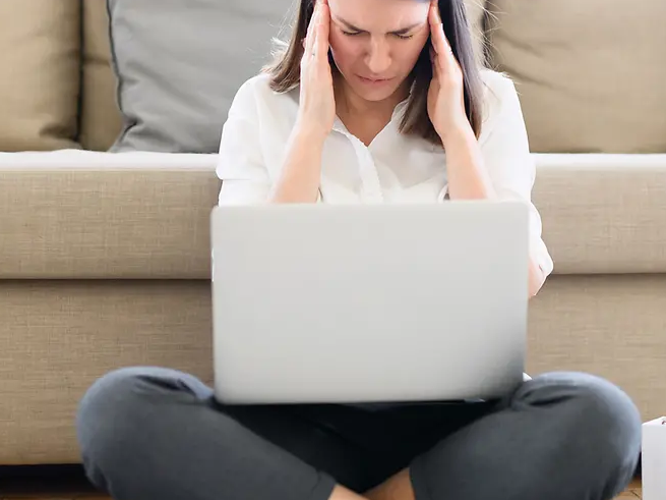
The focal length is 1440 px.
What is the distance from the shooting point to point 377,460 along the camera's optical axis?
168 centimetres

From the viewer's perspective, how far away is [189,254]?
199 cm

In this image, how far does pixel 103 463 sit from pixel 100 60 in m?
1.28

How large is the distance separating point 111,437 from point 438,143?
59 centimetres

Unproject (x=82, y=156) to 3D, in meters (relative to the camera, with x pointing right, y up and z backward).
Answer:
(-0.39, 0.15, -2.24)

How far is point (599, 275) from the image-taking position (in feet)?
6.87

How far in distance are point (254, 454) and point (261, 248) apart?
0.23 meters

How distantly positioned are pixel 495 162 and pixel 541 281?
0.18 m

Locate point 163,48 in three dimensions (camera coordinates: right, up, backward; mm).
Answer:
(-294, 349, -2491)

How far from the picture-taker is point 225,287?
55.6 inches

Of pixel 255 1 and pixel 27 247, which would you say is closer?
pixel 27 247

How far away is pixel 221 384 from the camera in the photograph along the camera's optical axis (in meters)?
1.44

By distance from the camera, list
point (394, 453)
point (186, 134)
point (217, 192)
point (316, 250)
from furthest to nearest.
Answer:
1. point (186, 134)
2. point (217, 192)
3. point (394, 453)
4. point (316, 250)

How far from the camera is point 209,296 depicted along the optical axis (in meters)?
2.02

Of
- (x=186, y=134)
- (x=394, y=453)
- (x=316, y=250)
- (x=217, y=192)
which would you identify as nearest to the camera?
(x=316, y=250)

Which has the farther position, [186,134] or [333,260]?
[186,134]

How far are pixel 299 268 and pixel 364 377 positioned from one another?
0.42 feet

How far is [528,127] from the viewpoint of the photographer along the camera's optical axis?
2691mm

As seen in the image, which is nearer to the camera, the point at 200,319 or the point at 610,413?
the point at 610,413

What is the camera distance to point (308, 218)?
1.40m

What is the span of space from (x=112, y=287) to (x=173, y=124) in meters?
0.50

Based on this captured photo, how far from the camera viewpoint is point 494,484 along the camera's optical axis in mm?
1492

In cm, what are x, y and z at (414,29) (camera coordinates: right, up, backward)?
(10, 26, -170)
